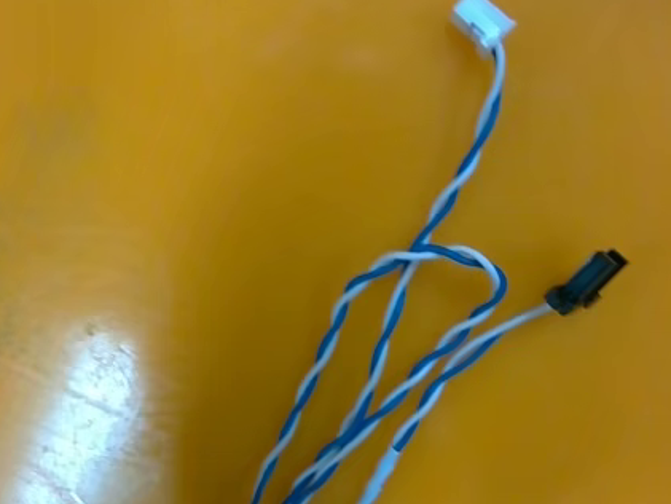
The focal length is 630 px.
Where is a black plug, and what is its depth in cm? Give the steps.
Position in the image: (588, 278)
Endpoints: (555, 310), (622, 255)
Span in pixels = √((622 − 555)² + (310 − 255)²) = 87 px
Real span ≈ 1.4 cm
Distance from the camera = focal length × real span / span in pixels = 630 × 1.4 / 87 = 10.1 cm
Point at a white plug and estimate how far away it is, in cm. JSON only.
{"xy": [482, 19], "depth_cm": 9.1}
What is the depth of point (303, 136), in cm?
10.0
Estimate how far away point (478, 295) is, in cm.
10.7
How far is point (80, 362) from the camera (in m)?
0.111
